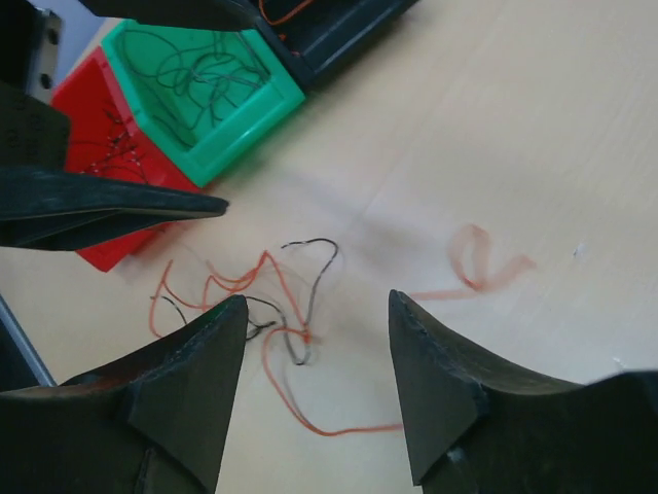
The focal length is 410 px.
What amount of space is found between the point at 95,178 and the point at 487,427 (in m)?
0.141

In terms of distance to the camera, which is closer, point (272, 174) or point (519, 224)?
point (519, 224)

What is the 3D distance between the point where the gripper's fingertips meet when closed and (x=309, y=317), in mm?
160

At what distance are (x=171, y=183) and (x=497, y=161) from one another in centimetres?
26.2

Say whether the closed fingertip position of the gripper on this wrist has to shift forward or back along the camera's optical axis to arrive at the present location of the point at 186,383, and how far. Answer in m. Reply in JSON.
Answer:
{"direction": "back", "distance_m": 0.061}

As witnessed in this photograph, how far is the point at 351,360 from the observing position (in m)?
0.283

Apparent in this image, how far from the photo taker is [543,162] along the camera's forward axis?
0.271m

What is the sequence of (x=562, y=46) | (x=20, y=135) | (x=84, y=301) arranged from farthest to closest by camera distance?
(x=84, y=301) → (x=562, y=46) → (x=20, y=135)

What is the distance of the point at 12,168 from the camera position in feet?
0.413

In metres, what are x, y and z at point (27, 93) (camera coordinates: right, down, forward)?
(-0.120, -0.062, 0.159)

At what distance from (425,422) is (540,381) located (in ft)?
0.110

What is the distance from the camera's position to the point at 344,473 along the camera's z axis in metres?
0.263

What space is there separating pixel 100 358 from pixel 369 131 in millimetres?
323

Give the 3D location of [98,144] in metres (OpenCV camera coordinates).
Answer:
(-0.254, -0.115, 0.439)

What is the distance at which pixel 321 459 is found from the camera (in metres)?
0.272

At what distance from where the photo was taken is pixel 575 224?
25.2 centimetres

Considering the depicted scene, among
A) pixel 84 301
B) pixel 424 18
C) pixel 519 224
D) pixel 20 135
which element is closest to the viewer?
pixel 20 135

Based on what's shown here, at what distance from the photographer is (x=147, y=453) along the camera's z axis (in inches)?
2.74

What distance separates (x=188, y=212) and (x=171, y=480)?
0.329 ft

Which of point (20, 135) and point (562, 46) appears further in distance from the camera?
point (562, 46)

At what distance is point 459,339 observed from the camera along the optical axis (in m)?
0.098

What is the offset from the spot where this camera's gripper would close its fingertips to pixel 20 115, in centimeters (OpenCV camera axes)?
(-11.4, -7.1, 0.5)

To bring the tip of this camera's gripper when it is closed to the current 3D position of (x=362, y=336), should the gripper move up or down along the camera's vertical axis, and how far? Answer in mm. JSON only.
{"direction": "down", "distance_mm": 41}

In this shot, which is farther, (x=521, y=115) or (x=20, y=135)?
(x=521, y=115)

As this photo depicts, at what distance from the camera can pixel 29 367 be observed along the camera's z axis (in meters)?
0.406

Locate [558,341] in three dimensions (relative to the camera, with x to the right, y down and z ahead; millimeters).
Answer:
(134, 54, 237)

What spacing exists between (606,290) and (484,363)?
0.201 metres
